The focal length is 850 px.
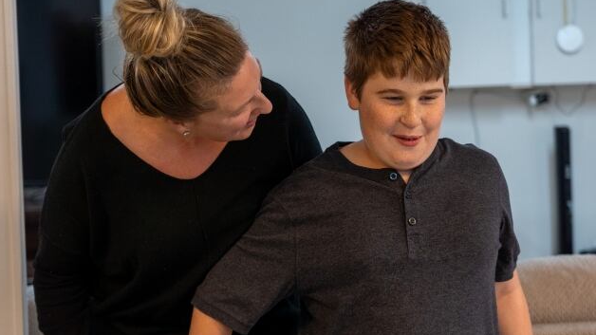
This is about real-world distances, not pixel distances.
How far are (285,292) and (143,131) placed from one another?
0.30 m

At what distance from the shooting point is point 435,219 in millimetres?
1112

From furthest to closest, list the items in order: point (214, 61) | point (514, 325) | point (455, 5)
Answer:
point (455, 5)
point (514, 325)
point (214, 61)

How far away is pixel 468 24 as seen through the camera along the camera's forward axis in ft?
14.2

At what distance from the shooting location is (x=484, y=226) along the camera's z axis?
114cm

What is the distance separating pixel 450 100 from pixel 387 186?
355 centimetres

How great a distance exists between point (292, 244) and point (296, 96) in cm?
339

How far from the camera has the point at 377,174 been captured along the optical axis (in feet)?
3.72

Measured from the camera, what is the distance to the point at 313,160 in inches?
45.9

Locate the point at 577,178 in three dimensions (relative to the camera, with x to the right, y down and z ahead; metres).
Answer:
(1.54, 0.06, 4.71)

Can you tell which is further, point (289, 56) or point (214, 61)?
point (289, 56)

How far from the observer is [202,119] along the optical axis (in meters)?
1.09

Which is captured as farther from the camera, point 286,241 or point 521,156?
point 521,156

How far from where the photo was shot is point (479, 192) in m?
1.16

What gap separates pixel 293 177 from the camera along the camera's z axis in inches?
45.4

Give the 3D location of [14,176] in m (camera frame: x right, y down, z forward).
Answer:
(-0.39, 0.01, 1.16)

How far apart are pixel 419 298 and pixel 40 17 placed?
348 centimetres

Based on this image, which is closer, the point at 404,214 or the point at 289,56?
the point at 404,214

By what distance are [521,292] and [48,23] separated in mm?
3388

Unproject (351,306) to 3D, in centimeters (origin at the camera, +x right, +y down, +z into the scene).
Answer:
(7, 18, 109)

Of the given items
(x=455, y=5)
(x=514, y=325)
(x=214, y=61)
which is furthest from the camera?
(x=455, y=5)

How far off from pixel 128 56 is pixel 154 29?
0.09 m

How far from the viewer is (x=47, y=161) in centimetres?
416
